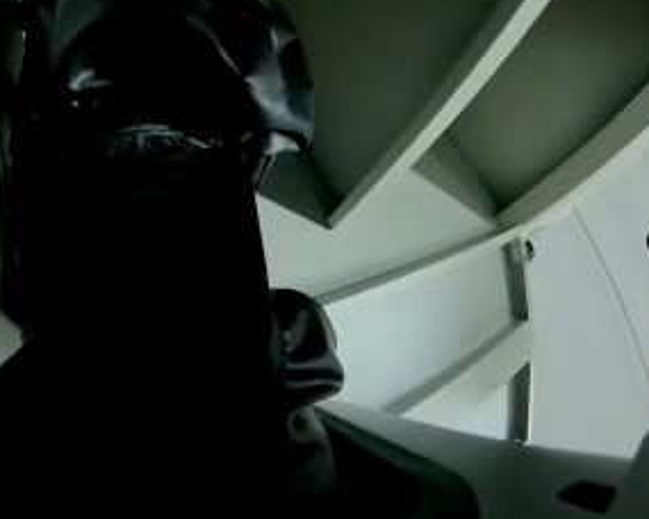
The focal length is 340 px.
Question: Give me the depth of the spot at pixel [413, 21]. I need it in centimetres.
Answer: Roughly 18.0 cm from the viewpoint.

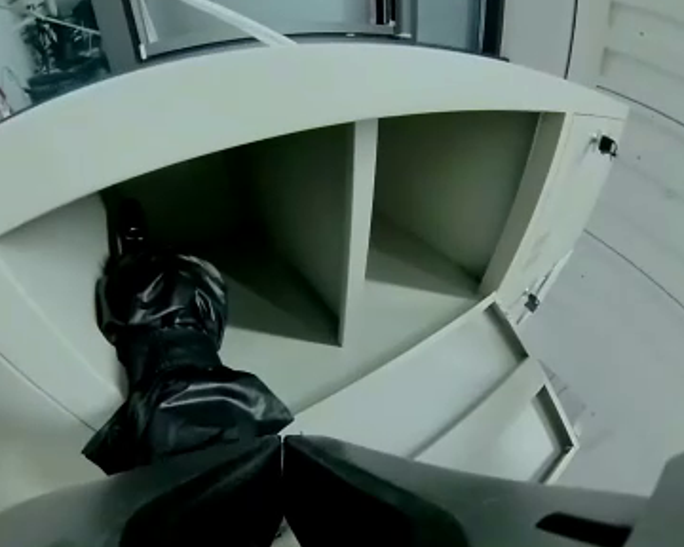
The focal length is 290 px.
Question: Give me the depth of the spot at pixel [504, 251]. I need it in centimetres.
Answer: Roughly 36.0 cm from the viewpoint.

